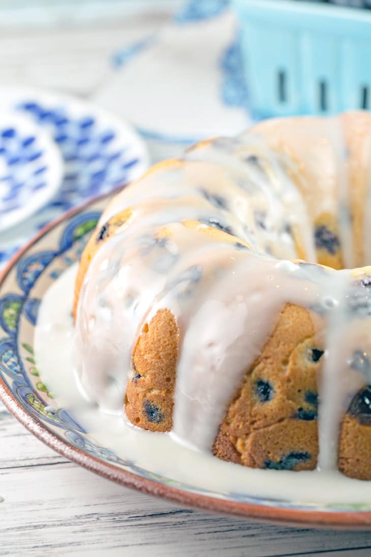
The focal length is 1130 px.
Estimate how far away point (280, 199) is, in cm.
47.0
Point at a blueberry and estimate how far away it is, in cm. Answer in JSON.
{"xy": [287, 461], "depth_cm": 38.3}
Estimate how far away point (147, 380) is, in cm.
39.5
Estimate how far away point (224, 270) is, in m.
0.39
